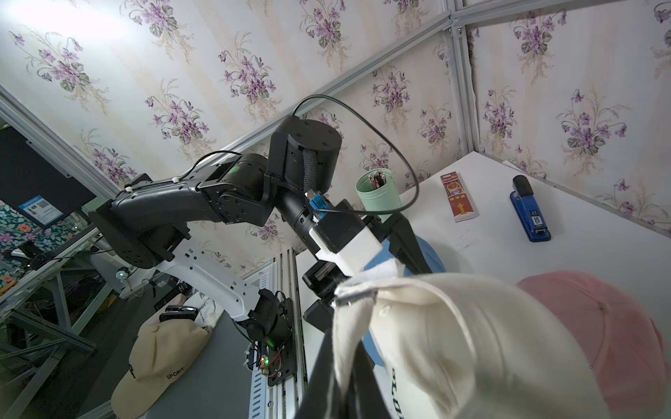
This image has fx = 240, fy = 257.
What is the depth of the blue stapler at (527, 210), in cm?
52.5
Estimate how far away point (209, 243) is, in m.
0.800
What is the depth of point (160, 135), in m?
0.624
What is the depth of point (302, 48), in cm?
61.1
